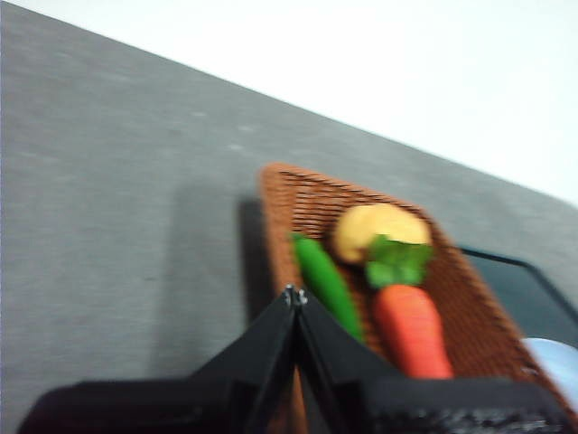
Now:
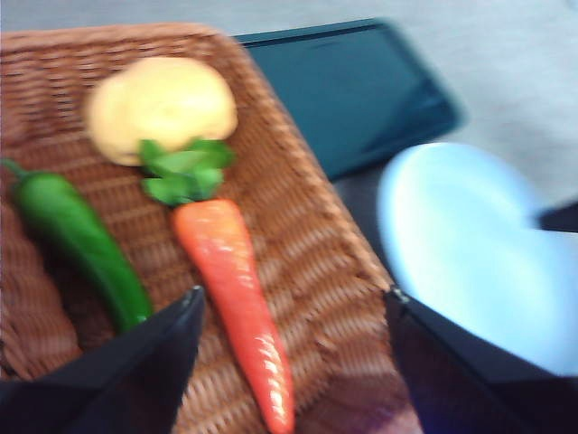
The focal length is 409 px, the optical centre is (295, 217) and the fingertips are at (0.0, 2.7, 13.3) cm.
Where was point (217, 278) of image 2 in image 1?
[410, 336]
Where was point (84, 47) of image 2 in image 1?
[345, 191]
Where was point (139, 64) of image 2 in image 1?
[378, 204]
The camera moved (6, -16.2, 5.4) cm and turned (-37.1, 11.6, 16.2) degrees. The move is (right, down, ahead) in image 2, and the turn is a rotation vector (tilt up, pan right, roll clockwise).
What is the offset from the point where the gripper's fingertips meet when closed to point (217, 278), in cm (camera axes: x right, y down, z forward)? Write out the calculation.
Same point in image 1: (410, 336)
Lens distortion: small
Without the rotation = (410, 336) rotated by (37.1, -11.6, -16.2) degrees = (316, 38)
Disparity in y = 38 - 278 = -240 px
Pixels from centre = 38 - 217 = -179 px
Depth = (focal length × move down - pixels from centre × move ahead) / disparity = (409 × (-16.2) - (-179) × 5.4) / (-240) = (-6625.8 - (-966.6)) / (-240) = -5659.2 / (-240) = 23.6 cm
Right of the camera = (x - centre x) × depth / focal length = (217 - 295) × 23.6 / 409 = -4.5 cm
Down from the camera = (y - centre y) × depth / focal length = (278 - 217) × 23.6 / 409 = 3.5 cm
Offset = (right, down, depth) - fingertips = (-4.5, 3.5, 23.6) - (0.0, 2.7, 13.3) = (-4.5, 0.8, 10.3) cm
Between the fingers? no
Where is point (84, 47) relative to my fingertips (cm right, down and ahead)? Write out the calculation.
Same point in image 1: (345, 191)
Lens distortion: small
Without the rotation = (345, 191) rotated by (37.1, -11.6, -16.2) degrees = (203, -137)
Disparity in y = -137 - 47 = -184 px
Pixels from centre = -137 - 217 = -354 px
Depth = (focal length × move down - pixels from centre × move ahead) / disparity = (409 × (-16.2) - (-354) × 5.4) / (-184) = (-6625.8 - (-1911.6)) / (-184) = -4714.2 / (-184) = 25.6 cm
Right of the camera = (x - centre x) × depth / focal length = (84 - 295) × 25.6 / 409 = -13.2 cm
Down from the camera = (y - centre y) × depth / focal length = (47 - 217) × 25.6 / 409 = -10.6 cm
Offset = (right, down, depth) - fingertips = (-13.2, -10.6, 25.6) - (0.0, 2.7, 13.3) = (-13.2, -13.3, 12.3) cm
Between the fingers? no
